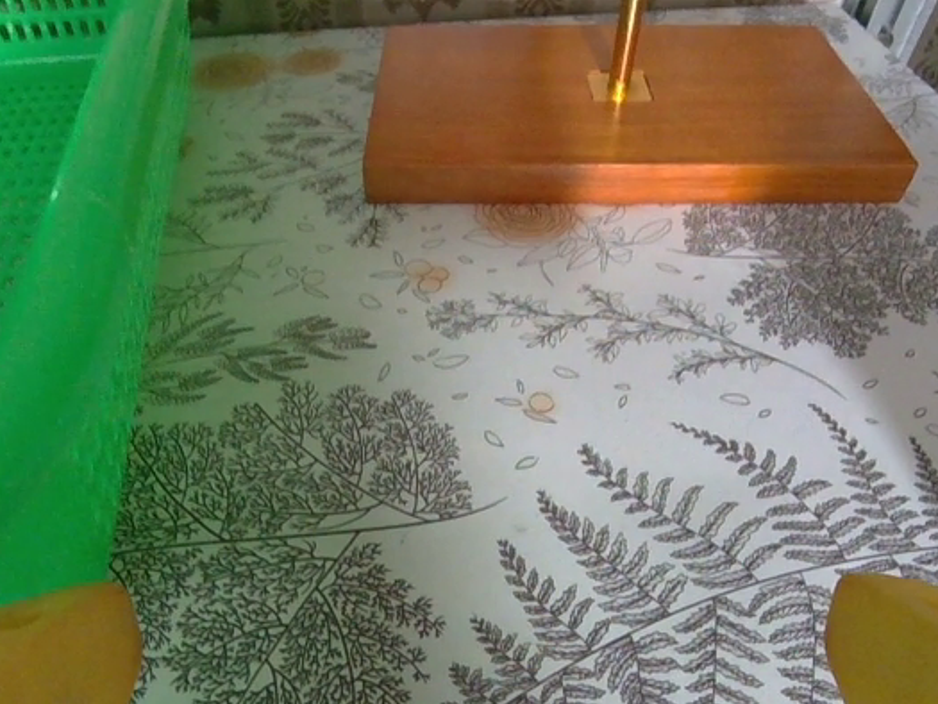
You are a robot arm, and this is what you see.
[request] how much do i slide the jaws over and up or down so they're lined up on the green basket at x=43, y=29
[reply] 20.4 centimeters to the left and 7.1 centimeters up, then it's aligned.
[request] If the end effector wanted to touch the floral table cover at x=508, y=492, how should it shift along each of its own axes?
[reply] The TCP reaches the floral table cover at x=508, y=492 after a tool-frame translation of 0.9 centimeters to the right, 4.4 centimeters down and 8.6 centimeters forward.
